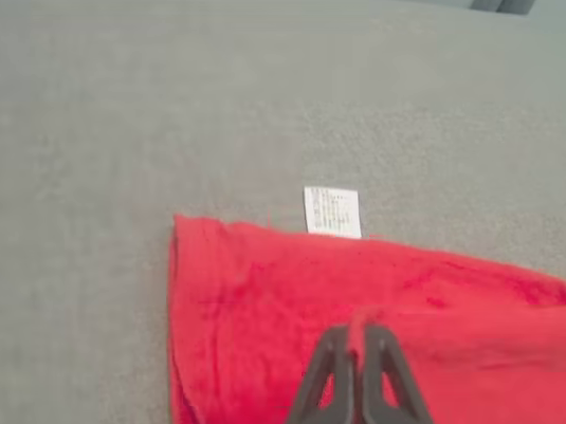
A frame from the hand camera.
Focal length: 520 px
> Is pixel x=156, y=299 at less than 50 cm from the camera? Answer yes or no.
Yes.
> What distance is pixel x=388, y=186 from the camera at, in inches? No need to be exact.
10
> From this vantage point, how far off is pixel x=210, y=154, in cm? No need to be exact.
25
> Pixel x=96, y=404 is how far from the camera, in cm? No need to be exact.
17
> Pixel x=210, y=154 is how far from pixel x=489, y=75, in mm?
224
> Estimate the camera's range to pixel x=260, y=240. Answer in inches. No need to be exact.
8
